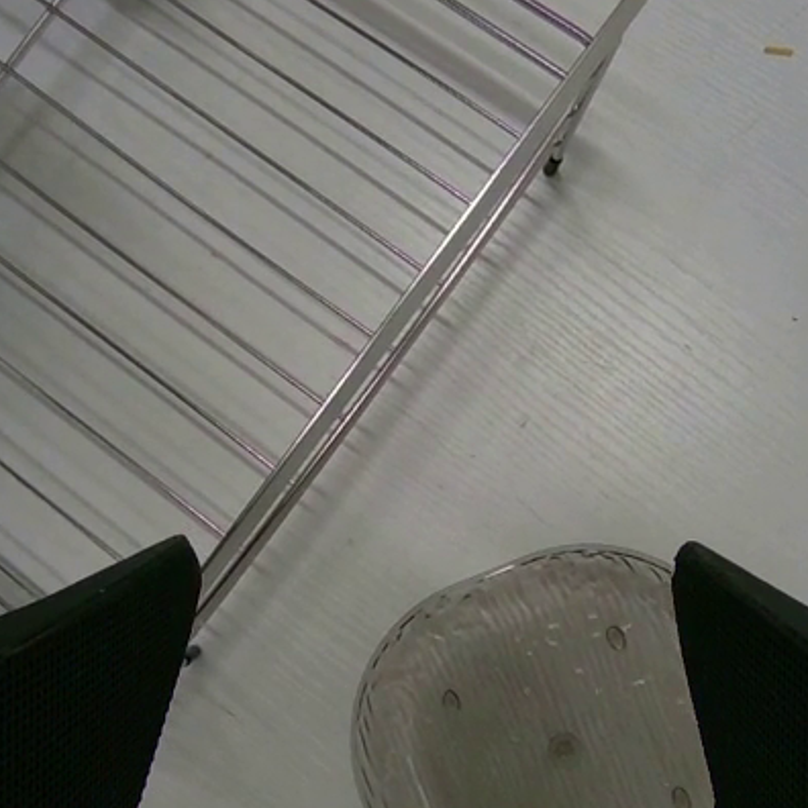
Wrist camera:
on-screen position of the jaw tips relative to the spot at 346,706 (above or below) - Above.
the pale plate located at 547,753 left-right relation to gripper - Right.
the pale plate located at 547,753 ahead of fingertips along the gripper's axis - 0.9 in.
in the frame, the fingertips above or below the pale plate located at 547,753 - Above.
